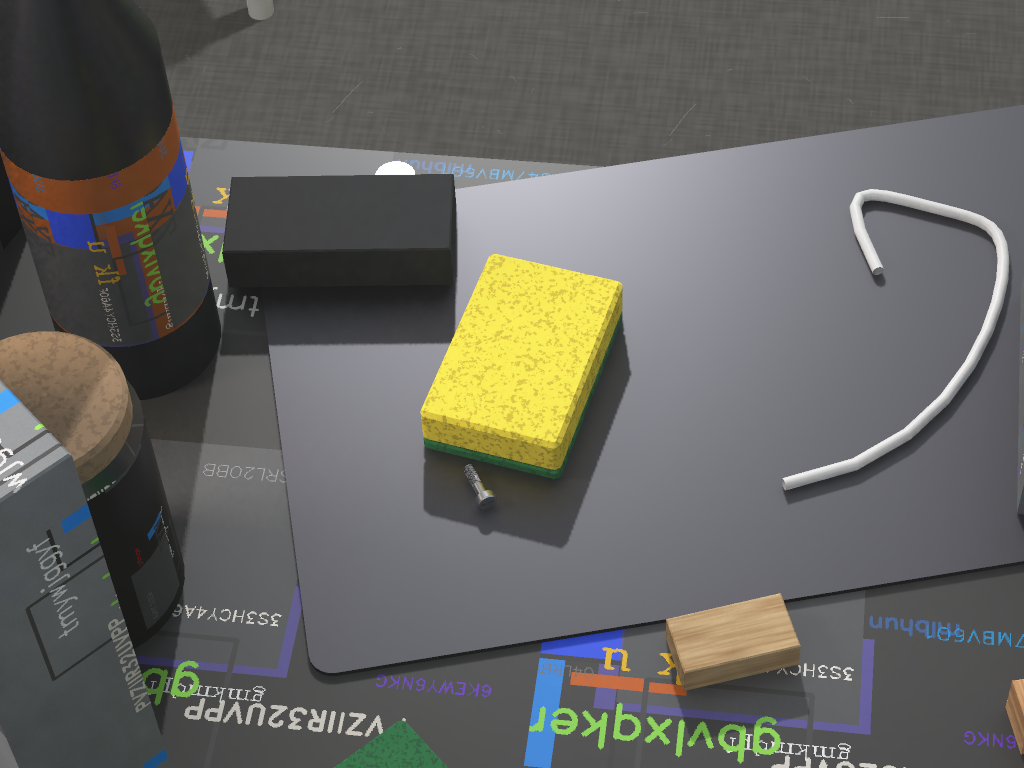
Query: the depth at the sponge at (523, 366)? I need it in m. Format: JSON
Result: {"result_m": 1.048}
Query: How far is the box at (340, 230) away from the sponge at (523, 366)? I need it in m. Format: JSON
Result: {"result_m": 0.122}
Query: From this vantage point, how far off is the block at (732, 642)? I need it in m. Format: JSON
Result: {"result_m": 0.969}
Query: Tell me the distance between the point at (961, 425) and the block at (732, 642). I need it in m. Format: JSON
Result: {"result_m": 0.164}
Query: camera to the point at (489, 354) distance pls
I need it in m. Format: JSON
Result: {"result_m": 1.053}
